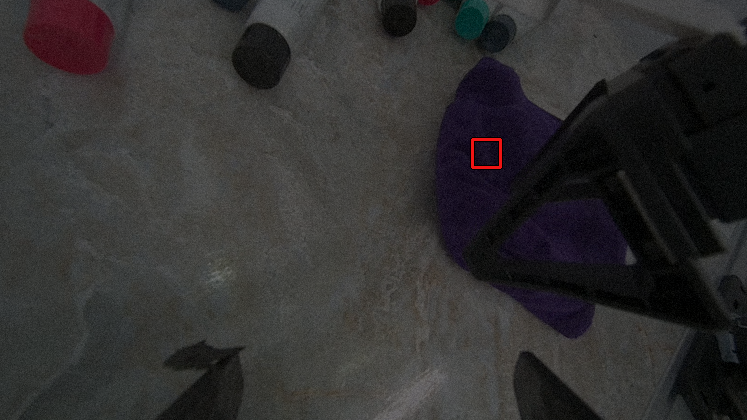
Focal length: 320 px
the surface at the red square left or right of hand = right
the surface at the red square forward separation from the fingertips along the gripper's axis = 150 millimeters
